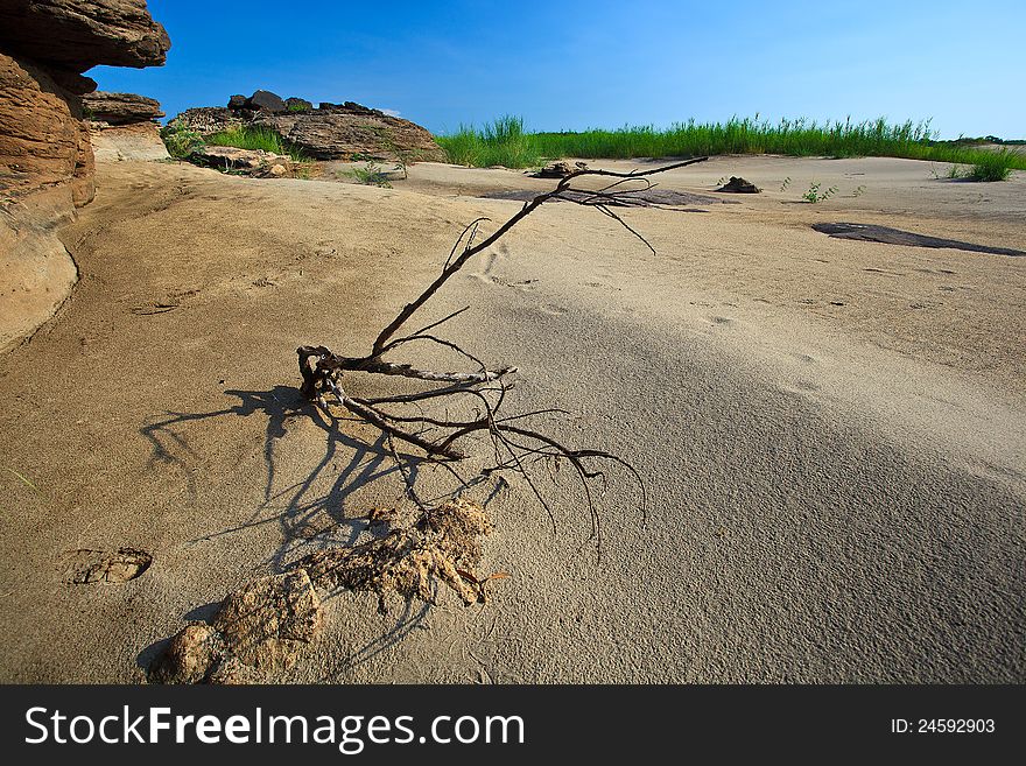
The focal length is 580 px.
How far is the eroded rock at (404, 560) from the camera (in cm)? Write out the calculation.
Edge pixels: (295, 564), (481, 559)
Physical size ~ 35.6 cm
Size in pixels = sqrt((481 - 295)**2 + (564 - 559)**2) = 186 px
Distance = focal length * physical size / size in pixels = 580 * 35.6 / 186 = 111.0 cm
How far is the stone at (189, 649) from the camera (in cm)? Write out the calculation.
Edge pixels: (150, 663), (219, 663)
Physical size ~ 11.2 cm
Size in pixels = 219 - 150 = 69 px
Distance = focal length * physical size / size in pixels = 580 * 11.2 / 69 = 94.1 cm
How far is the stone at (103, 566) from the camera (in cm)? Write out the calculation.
Edge pixels: (65, 560), (152, 559)
Physical size ~ 17.0 cm
Size in pixels = sqrt((152 - 65)**2 + (560 - 559)**2) = 87 px
Distance = focal length * physical size / size in pixels = 580 * 17.0 / 87 = 113.3 cm
